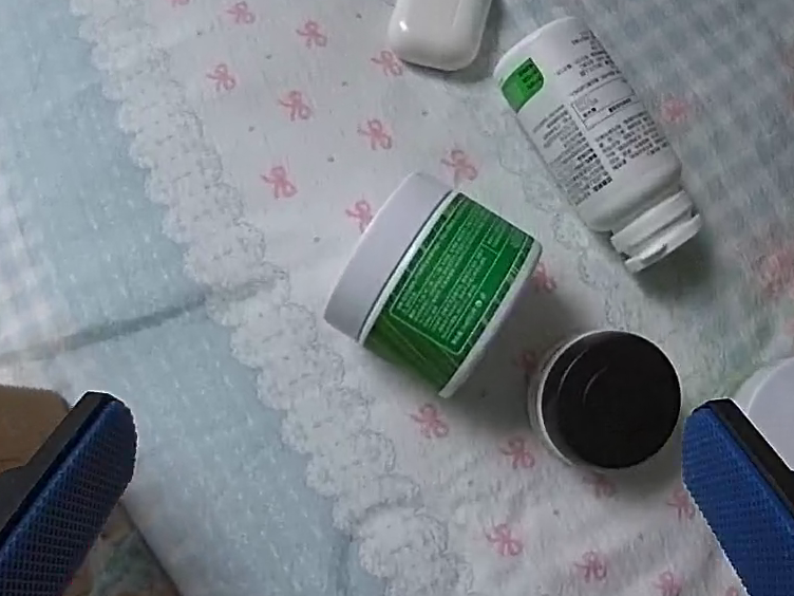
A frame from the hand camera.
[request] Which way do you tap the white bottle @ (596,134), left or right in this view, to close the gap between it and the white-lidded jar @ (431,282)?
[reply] Left.
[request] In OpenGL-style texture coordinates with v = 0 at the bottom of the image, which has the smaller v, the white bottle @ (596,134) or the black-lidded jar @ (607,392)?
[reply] The black-lidded jar.
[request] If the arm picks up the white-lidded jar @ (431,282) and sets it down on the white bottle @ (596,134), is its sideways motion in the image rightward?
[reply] Yes.
